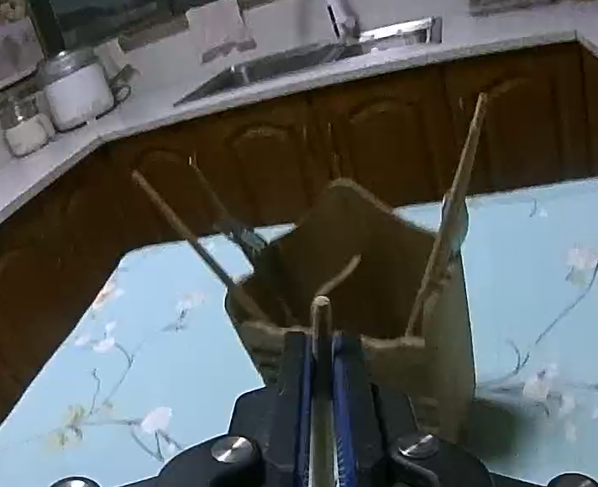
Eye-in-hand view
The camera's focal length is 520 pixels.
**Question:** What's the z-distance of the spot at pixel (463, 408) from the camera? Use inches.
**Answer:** ~13.3 in

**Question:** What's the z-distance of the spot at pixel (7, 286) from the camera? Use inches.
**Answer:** ~46.7 in

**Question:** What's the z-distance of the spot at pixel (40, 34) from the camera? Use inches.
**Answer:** ~83.9 in

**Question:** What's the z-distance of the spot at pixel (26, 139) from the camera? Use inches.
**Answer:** ~67.3 in

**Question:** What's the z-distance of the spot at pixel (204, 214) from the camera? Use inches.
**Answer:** ~63.4 in

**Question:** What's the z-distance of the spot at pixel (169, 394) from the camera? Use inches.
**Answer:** ~19.0 in

